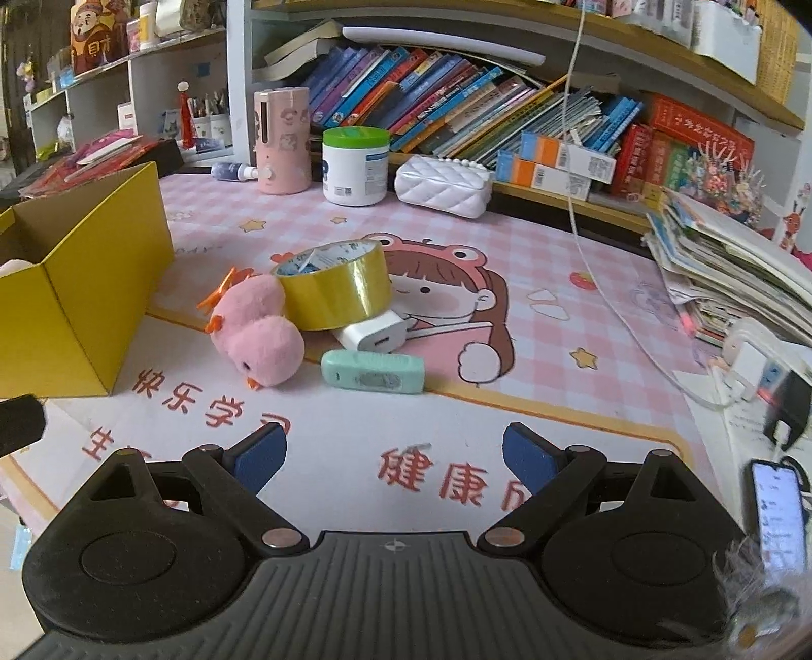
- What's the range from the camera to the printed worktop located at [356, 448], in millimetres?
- Approx. 225 millimetres.
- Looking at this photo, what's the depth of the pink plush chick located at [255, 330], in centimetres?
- Approx. 23.6 centimetres.
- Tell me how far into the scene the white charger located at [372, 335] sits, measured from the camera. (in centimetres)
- Approx. 26.7 centimetres.
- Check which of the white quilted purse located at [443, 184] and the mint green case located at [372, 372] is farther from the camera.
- The white quilted purse.
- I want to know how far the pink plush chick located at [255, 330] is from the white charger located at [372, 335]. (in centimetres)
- Approx. 8.2 centimetres.
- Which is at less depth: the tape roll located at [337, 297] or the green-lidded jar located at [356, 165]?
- The tape roll.
